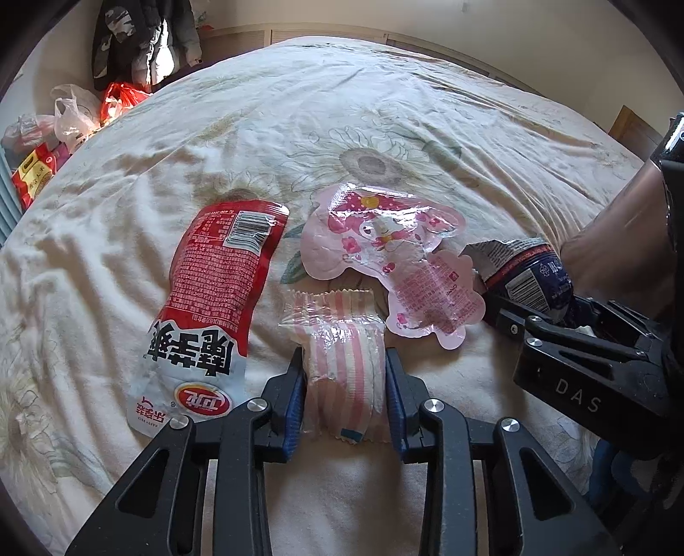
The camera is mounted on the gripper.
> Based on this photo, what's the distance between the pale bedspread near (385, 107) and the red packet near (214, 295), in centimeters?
30 centimetres
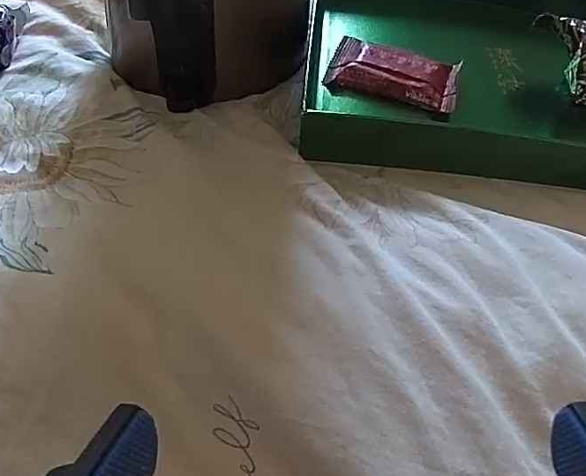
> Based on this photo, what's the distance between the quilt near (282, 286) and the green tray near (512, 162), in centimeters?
16 centimetres
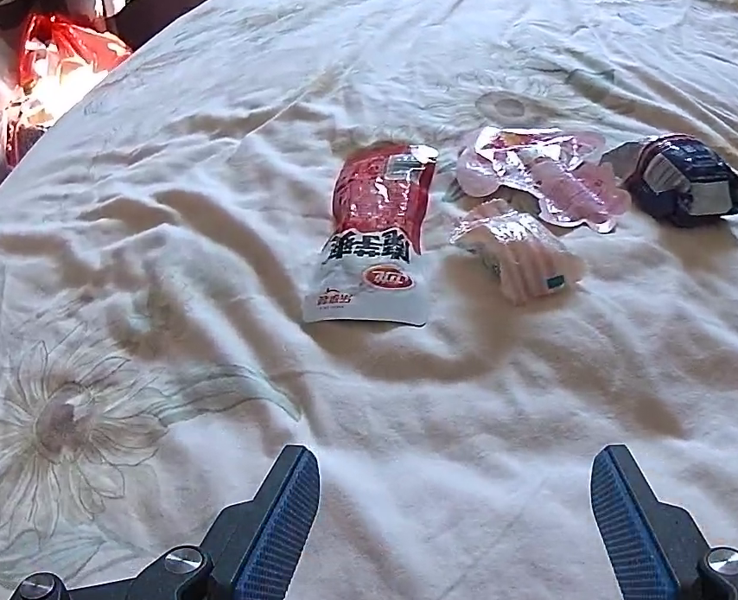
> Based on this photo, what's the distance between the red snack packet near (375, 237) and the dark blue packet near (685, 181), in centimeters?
18 centimetres
